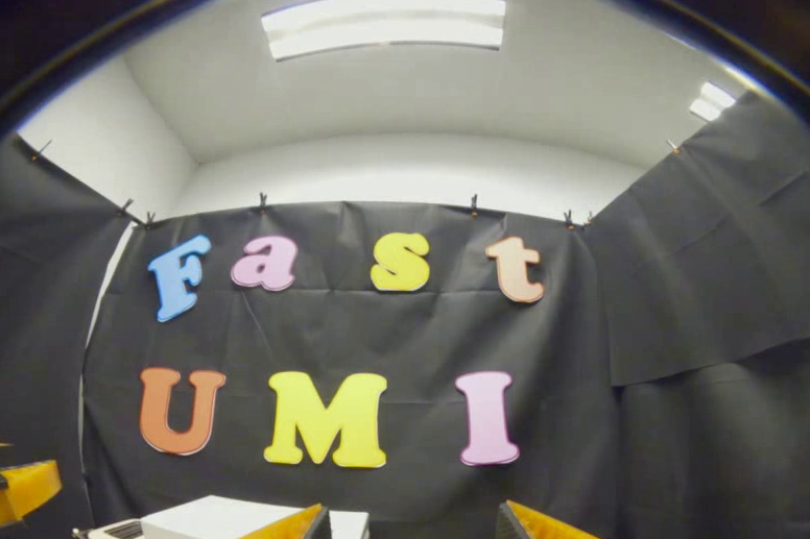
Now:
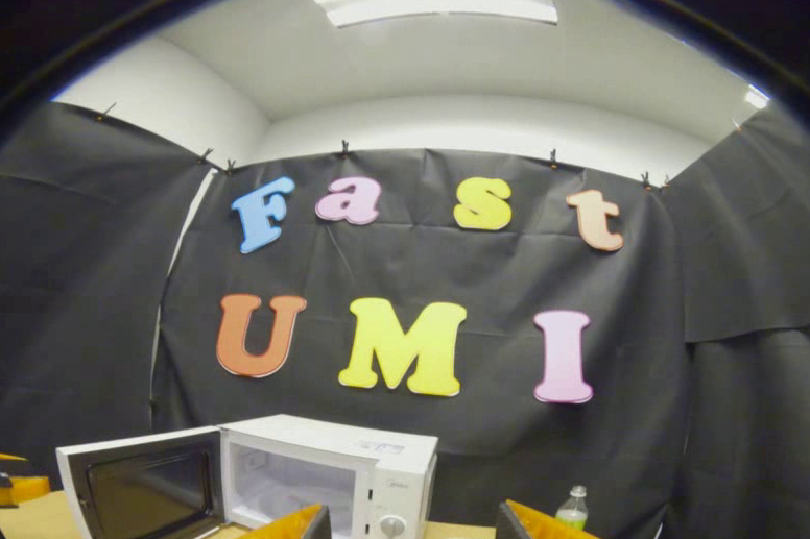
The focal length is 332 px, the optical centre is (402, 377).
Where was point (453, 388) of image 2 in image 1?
[379, 459]
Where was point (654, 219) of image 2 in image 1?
[577, 262]
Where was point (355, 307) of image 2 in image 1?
[274, 381]
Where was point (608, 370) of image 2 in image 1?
[533, 425]
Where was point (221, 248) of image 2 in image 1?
[139, 315]
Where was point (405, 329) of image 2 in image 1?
[326, 403]
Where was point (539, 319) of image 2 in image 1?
[460, 383]
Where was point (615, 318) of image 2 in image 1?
[538, 372]
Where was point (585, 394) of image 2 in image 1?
[511, 454]
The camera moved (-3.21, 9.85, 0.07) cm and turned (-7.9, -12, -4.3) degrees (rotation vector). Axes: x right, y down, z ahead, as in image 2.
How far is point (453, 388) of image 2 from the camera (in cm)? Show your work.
In image 1: (379, 459)
Lens distortion: too large to triangulate
Depth ≈ 92.9 cm
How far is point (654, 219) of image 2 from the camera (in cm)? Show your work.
In image 1: (577, 262)
Lens distortion: too large to triangulate
Depth ≈ 78.9 cm
